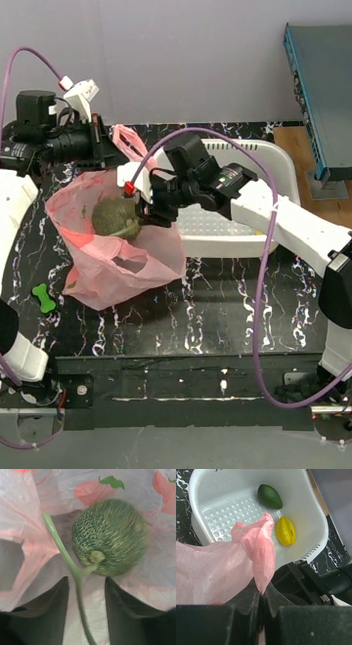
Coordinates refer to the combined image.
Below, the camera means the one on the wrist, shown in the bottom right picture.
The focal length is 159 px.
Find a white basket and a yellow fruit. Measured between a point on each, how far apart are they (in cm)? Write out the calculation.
White basket: at (309, 517), depth ≈ 49.1 cm
Yellow fruit: at (285, 530), depth ≈ 51.5 cm
Offset in the image plane ≈ 7.9 cm
Depth offset = 51.5 - 49.1 = 2.4 cm
Distance = √(offset in the image plane² + depth offset²) = √(7.9² + 2.4²) = 8.3 cm
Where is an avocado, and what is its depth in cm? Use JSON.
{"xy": [270, 496], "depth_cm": 48.8}
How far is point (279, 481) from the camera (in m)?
0.493
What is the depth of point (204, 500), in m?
0.402
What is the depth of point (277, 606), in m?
0.075
